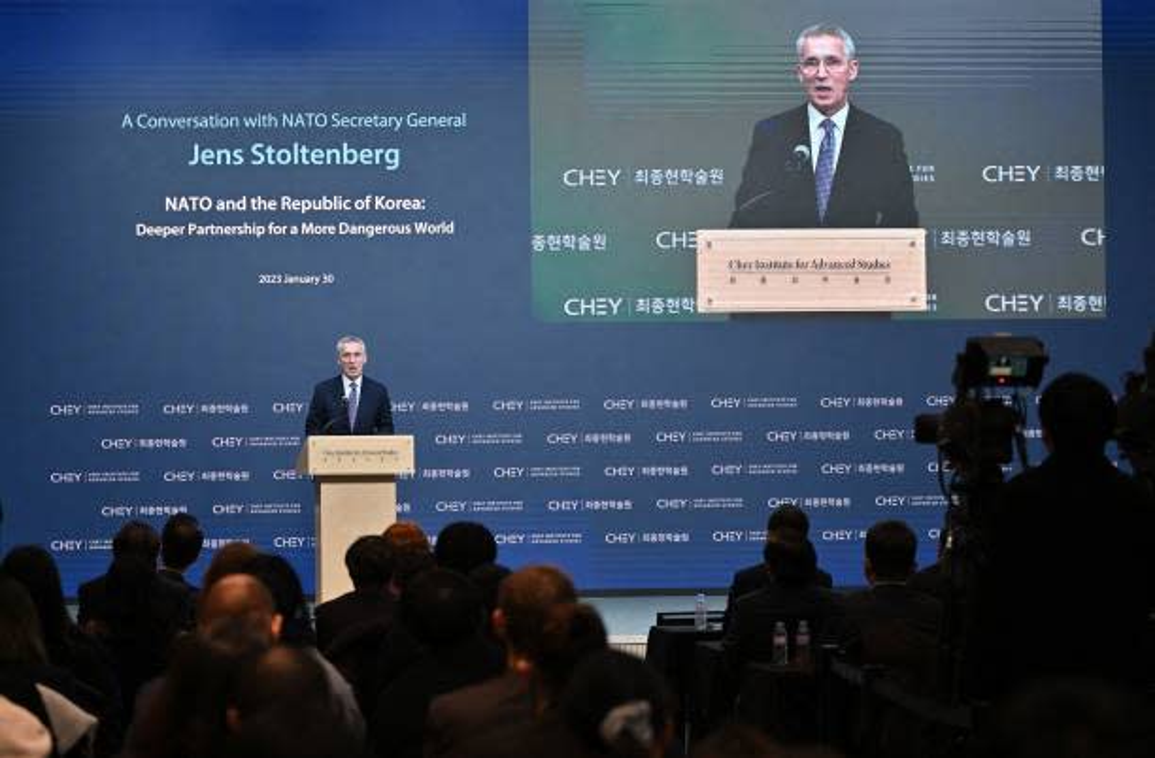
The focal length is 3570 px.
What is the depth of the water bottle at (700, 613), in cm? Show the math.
Endpoints: (701, 592), (701, 630)
Real span ≈ 14.2 cm
Span in the image = 630 − 592 = 38 px
Depth = focal length × real span ÷ span in the image = 3570 × 14.2 ÷ 38 = 1334.1 cm
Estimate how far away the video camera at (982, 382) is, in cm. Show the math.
Endpoints: (1041, 340), (1012, 459)
Real span ≈ 26.7 cm
Span in the image = √((1041 − 1012)² + (459 − 340)²) = 122 px
Depth = focal length × real span ÷ span in the image = 3570 × 26.7 ÷ 122 = 781.3 cm
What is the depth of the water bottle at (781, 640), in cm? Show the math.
Endpoints: (780, 621), (780, 665)
Real span ≈ 13.0 cm
Span in the image = 665 − 621 = 44 px
Depth = focal length × real span ÷ span in the image = 3570 × 13.0 ÷ 44 = 1054.8 cm
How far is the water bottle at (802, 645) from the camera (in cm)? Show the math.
Endpoints: (802, 619), (802, 666)
Real span ≈ 13.5 cm
Span in the image = 666 − 619 = 47 px
Depth = focal length × real span ÷ span in the image = 3570 × 13.5 ÷ 47 = 1025.4 cm
